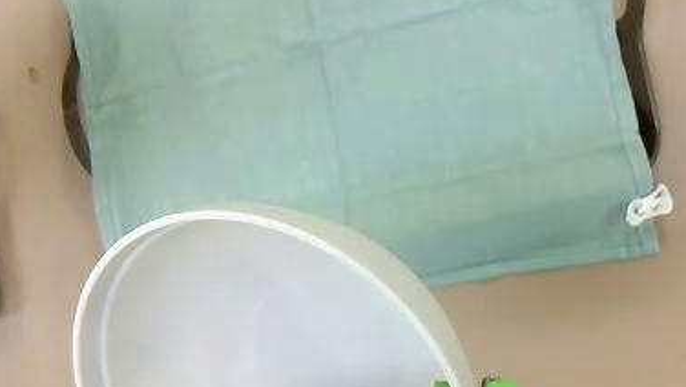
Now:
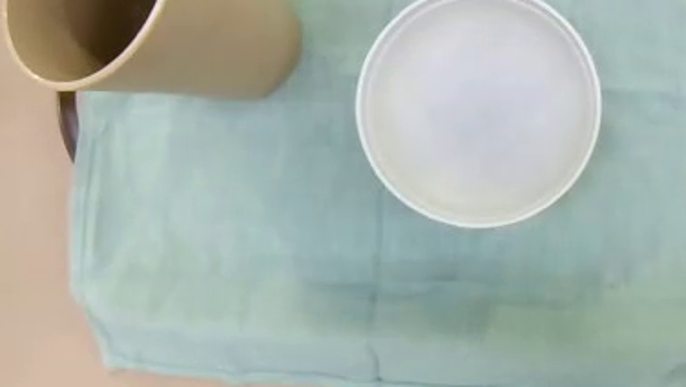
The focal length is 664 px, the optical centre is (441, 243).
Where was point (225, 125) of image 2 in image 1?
[203, 112]
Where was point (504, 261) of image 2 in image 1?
[445, 159]
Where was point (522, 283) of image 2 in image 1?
[464, 173]
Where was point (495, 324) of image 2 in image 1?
[450, 212]
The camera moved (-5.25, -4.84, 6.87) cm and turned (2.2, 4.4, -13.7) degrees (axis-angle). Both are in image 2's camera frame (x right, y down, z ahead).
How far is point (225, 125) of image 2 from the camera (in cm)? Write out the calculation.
Same point in image 1: (203, 112)
Lens distortion: too large to triangulate
Depth ≈ 36.9 cm
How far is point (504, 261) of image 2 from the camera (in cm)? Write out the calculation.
Same point in image 1: (445, 159)
Lens distortion: small
With the camera's turn undone = (445, 159) rotated by (-2.2, -4.4, 13.7) degrees = (411, 182)
Shift in x = 411 − 504 = -93 px
Pixels from centre = 411 − 441 = -30 px
Depth = (focal length × move right − pixels from centre × move ahead) ÷ shift = (664 × (-5.25) − (-30) × 6.87) ÷ (-93) = (-3486 − (-206.1)) ÷ (-93) = -3279.9 ÷ (-93) = 35.3 cm
